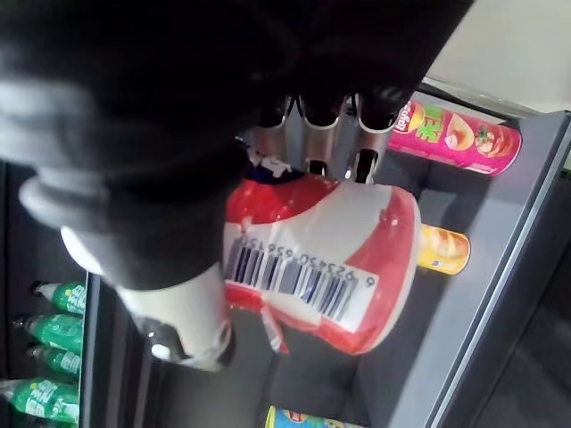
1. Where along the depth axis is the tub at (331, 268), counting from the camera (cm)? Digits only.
9.0
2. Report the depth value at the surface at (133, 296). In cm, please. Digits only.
6.8
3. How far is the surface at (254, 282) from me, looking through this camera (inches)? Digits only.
3.8
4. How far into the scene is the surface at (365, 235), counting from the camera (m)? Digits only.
0.091
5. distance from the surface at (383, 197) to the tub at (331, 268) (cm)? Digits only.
3.2
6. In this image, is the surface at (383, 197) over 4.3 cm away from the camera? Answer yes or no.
yes
